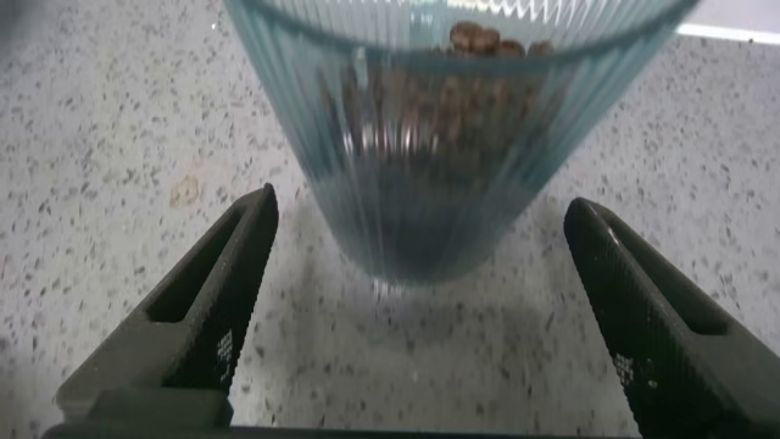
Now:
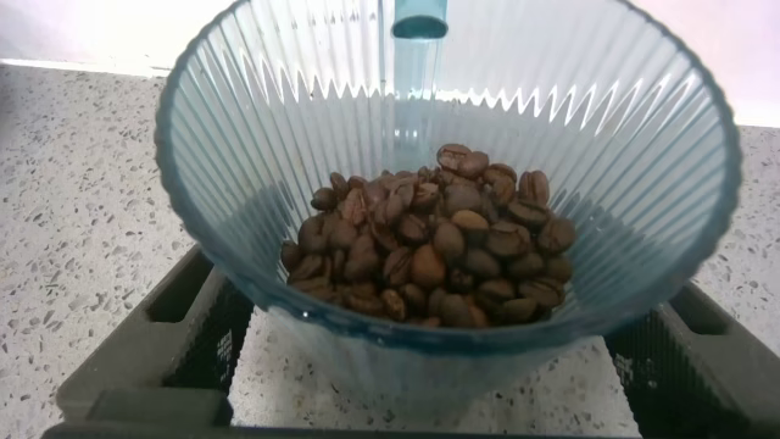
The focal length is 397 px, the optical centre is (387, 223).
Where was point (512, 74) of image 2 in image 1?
out of view
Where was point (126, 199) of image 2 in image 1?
[150, 88]
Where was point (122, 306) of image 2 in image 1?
[150, 182]
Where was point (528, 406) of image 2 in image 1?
[522, 283]
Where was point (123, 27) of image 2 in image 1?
out of view
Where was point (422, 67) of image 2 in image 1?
out of view
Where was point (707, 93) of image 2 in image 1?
out of view
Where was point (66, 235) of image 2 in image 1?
[96, 119]
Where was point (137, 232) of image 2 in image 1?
[162, 118]
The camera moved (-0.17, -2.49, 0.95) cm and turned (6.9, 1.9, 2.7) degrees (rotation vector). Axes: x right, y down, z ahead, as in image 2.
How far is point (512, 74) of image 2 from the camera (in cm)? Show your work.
In image 1: out of view, so can't triangulate
Depth ≈ 13.2 cm
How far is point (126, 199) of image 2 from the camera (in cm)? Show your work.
In image 1: (150, 88)
Lens distortion: small
Corrected for the turn = (150, 88) rotated by (-6.9, -1.9, -2.7) degrees = (135, 149)
Shift in y = 149 - 199 = -50 px
Pixels from centre = 149 - 223 = -74 px
Depth = (focal length × move down - pixels from centre × move ahead) / shift = (397 × (-2.49) - (-74) × 0.95) / (-50) = (-988.53 - (-70.3)) / (-50) = -918.23 / (-50) = 18.4 cm
